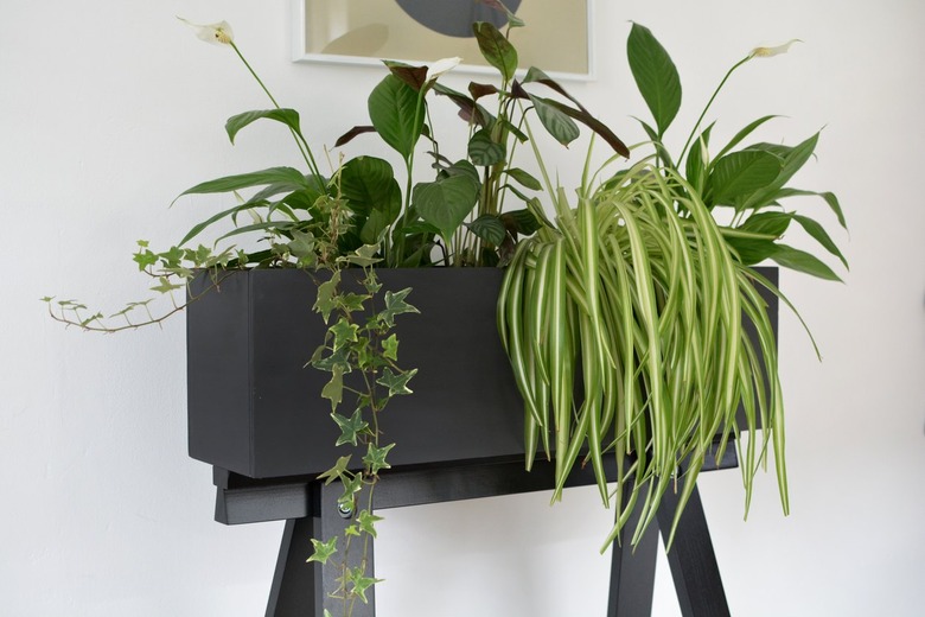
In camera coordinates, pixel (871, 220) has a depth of 2.8 m.
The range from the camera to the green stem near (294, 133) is 2.1 m.
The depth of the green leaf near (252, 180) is 1.8 m.
